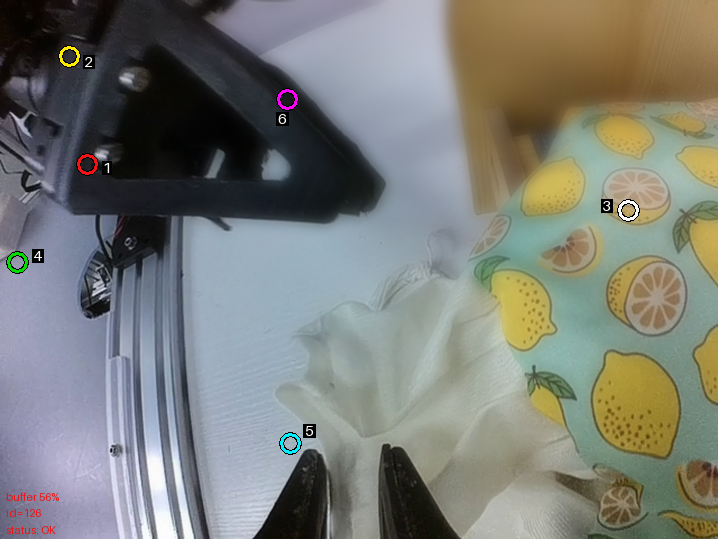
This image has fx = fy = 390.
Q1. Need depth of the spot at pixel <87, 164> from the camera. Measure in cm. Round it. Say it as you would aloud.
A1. nine centimetres

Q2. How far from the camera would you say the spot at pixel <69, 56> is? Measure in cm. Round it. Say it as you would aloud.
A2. eight centimetres

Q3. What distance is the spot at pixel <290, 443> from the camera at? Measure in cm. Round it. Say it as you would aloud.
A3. twenty-four centimetres

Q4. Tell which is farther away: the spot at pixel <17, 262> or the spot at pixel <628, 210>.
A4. the spot at pixel <17, 262>

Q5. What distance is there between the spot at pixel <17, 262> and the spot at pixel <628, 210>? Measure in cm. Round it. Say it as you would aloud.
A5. seventy-four centimetres

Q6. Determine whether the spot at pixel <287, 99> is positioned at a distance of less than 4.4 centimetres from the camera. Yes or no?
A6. no

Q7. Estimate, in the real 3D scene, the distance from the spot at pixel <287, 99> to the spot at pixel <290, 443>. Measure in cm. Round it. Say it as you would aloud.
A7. twenty-two centimetres

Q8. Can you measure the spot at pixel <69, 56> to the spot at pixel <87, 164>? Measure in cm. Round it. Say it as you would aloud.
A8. three centimetres

